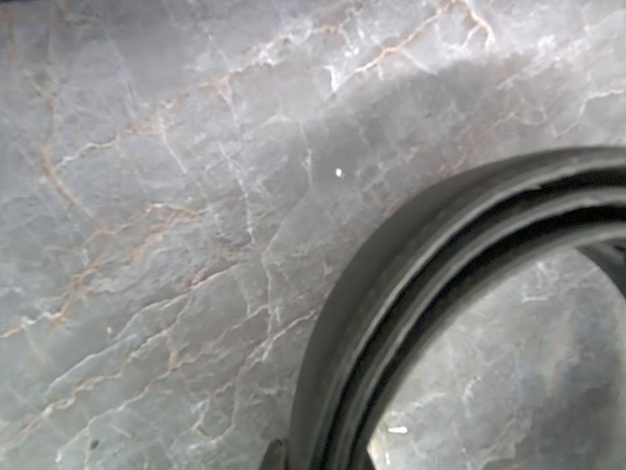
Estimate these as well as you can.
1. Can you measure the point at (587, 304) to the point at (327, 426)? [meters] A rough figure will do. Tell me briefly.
0.10 meters or so.
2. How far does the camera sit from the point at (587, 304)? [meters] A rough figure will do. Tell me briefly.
Maybe 0.12 meters.
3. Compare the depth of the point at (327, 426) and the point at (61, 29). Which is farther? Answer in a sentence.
That's the point at (61, 29).
